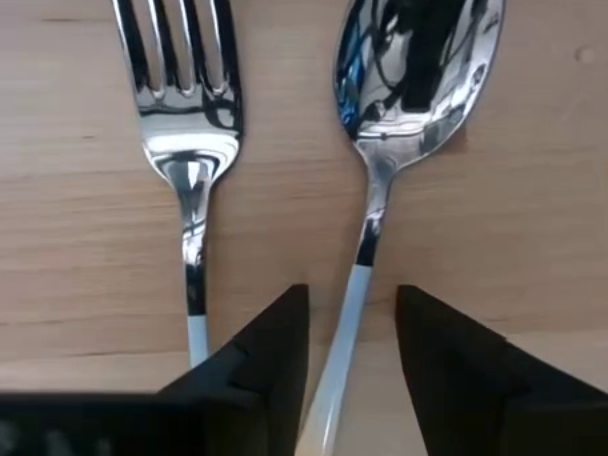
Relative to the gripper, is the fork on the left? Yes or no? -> Yes
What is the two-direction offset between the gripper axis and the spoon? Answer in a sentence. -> The horizontal and vertical correction to target the spoon is 1.3 cm right and 6.3 cm up.
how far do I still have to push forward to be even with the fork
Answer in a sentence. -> The remaining forward travel before the fingers are even with the fork is 0.6 cm.
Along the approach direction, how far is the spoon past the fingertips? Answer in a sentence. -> The forward distance from the fingertips along the tool axis to the spoon is 0.9 cm.
